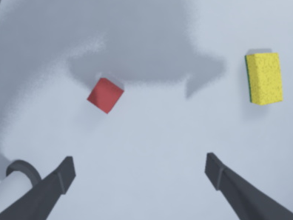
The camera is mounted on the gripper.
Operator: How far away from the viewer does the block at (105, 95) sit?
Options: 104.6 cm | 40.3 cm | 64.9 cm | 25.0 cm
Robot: 25.0 cm
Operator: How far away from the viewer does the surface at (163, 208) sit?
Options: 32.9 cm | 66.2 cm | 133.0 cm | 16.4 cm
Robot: 32.9 cm
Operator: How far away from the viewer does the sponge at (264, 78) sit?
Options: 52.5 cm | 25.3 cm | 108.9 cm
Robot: 25.3 cm
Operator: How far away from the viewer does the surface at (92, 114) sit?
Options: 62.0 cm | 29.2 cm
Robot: 29.2 cm
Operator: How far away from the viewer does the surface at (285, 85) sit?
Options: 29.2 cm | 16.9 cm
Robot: 29.2 cm
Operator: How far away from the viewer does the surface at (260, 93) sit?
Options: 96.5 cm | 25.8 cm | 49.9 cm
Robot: 25.8 cm
